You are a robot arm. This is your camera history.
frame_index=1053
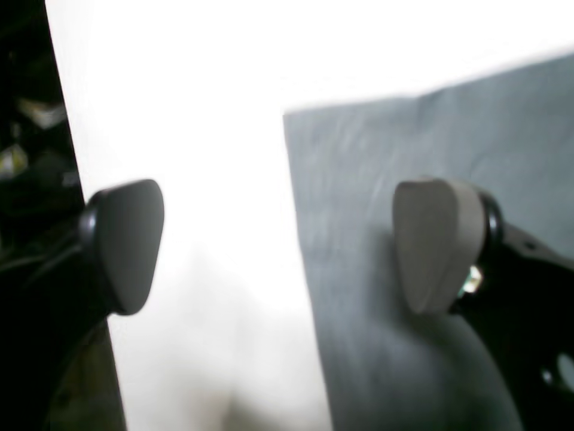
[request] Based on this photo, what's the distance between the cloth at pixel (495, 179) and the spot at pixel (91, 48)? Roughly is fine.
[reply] 10 in
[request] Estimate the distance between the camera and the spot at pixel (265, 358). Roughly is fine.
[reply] 8 in
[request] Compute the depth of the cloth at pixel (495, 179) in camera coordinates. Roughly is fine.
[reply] 6 in
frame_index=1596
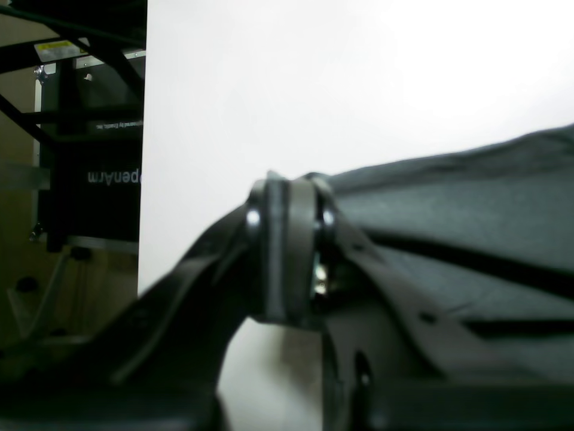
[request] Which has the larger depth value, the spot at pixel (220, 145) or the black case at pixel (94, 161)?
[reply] The black case at pixel (94, 161)
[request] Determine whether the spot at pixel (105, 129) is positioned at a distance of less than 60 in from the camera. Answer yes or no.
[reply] Yes
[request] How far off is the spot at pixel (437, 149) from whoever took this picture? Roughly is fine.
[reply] 7 in
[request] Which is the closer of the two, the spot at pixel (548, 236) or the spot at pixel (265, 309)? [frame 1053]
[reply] The spot at pixel (548, 236)
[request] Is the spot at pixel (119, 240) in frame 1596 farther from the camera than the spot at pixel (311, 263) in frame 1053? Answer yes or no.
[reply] Yes
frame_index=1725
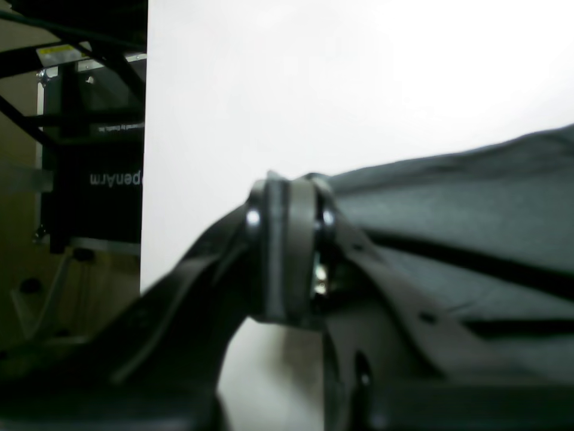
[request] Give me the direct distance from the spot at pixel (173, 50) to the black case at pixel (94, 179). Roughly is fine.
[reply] 33 in
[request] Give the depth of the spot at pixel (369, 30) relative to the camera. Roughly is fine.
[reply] 8 in
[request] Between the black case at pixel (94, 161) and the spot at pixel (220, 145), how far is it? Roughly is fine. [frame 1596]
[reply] 35 in
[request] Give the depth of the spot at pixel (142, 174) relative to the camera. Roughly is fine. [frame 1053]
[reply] 9 in
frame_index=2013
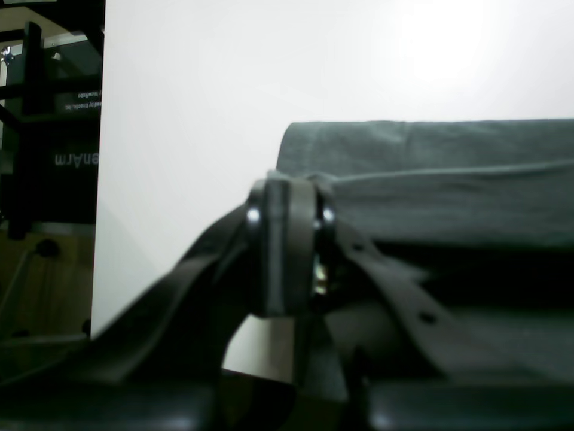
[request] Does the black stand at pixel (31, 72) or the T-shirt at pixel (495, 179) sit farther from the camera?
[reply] The black stand
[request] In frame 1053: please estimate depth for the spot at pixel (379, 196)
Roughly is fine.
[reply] 7 in
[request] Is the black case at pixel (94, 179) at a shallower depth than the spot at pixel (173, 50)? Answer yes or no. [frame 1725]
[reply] No
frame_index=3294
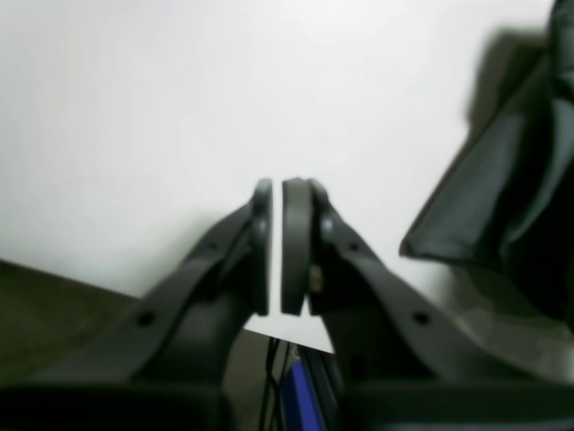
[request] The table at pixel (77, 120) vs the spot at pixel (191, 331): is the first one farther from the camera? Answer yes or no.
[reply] Yes
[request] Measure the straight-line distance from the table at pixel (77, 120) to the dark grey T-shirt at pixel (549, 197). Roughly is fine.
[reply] 9 in
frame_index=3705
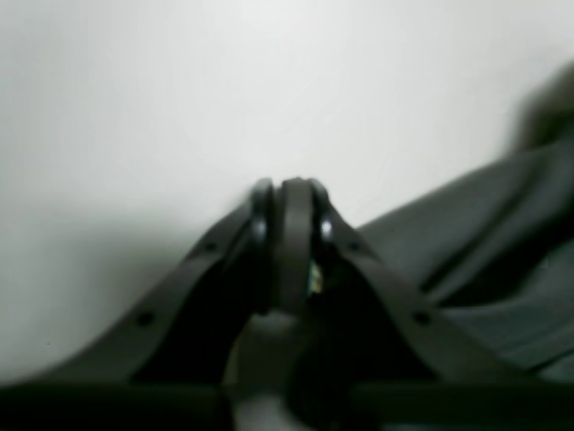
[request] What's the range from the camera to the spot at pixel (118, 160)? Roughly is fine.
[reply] 4 in
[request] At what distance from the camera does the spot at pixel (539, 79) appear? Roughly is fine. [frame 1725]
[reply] 6 in
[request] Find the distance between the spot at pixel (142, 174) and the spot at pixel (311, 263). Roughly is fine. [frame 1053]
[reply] 5 in
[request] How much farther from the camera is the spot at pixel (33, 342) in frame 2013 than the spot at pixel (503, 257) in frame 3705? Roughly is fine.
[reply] 46 in
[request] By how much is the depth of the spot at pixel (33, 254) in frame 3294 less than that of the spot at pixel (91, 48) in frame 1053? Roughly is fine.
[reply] 2 in
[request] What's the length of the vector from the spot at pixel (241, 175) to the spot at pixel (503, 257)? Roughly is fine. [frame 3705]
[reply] 4 in
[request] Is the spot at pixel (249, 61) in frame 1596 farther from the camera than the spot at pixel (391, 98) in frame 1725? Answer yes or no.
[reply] Yes
